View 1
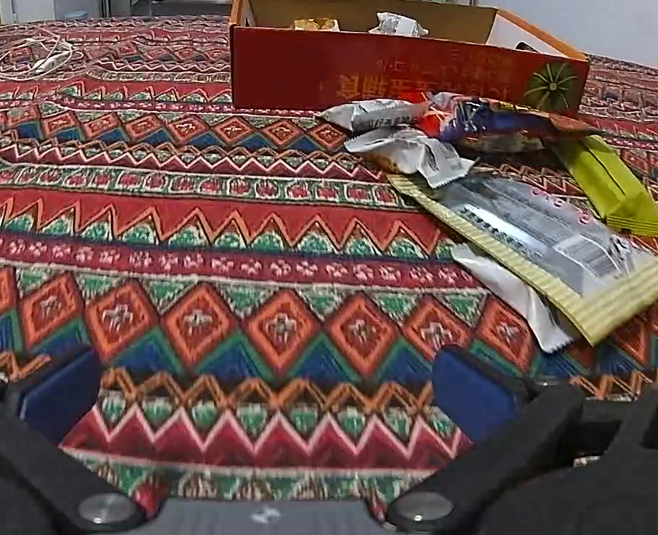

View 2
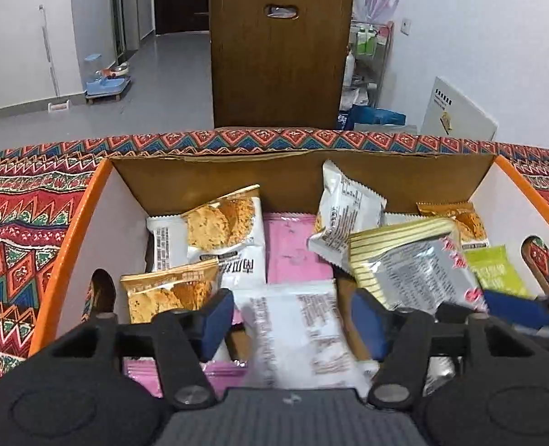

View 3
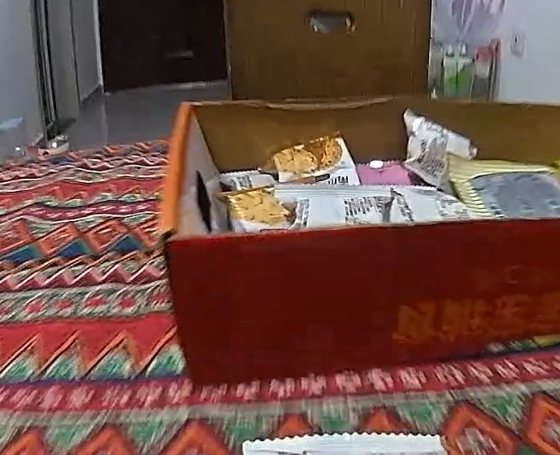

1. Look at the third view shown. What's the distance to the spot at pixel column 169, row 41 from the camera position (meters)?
4.468 m.
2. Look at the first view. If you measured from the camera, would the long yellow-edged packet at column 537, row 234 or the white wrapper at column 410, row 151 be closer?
The long yellow-edged packet.
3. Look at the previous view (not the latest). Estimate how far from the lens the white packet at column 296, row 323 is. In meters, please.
0.172 m.
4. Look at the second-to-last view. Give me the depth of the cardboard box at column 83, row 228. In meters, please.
0.171 m.
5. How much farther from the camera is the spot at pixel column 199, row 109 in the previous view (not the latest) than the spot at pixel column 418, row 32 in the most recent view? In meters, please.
0.975 m.
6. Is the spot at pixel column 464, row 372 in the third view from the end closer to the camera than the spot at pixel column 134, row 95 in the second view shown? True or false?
True.
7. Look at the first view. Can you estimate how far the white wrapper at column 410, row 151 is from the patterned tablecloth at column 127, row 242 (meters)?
0.180 m.
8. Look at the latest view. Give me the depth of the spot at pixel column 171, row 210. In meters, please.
0.235 m.
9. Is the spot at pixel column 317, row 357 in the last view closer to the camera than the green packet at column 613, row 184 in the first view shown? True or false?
True.
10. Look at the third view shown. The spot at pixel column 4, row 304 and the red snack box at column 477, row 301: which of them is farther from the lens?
The spot at pixel column 4, row 304.
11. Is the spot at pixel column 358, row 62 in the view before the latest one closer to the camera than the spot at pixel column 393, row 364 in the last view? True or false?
False.
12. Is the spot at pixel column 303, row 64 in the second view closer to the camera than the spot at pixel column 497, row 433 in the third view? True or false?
False.
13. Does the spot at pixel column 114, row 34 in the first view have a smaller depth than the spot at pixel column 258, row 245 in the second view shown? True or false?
False.
